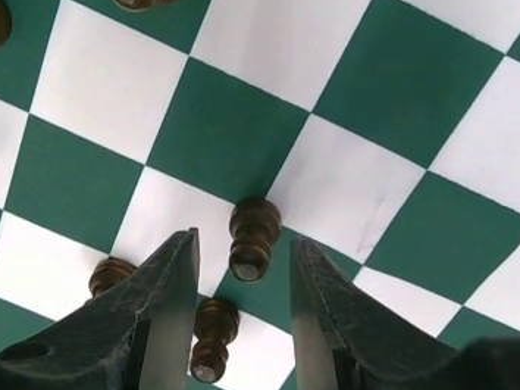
### Would the chess board located at (x=437, y=41) get closer to the centre if the camera's view shifted left?
no

### Taking x to grow rightward, would the offset dx = x_centre - x_object for the chess board located at (x=437, y=41) be negative or positive?
negative

